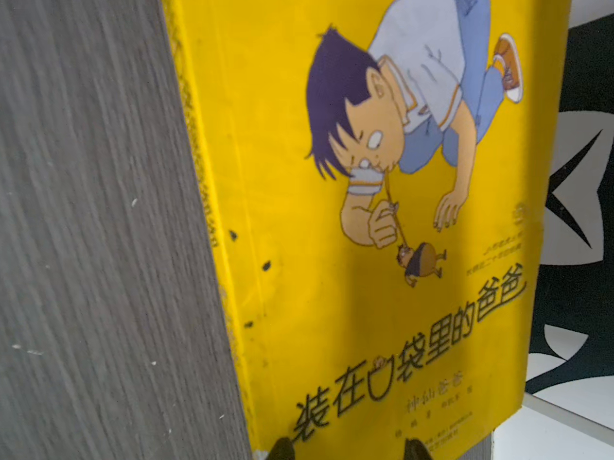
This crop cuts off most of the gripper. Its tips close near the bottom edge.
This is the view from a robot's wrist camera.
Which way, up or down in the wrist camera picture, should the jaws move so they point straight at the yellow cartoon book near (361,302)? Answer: up
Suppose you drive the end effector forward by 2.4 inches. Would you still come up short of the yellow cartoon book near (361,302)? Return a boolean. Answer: false
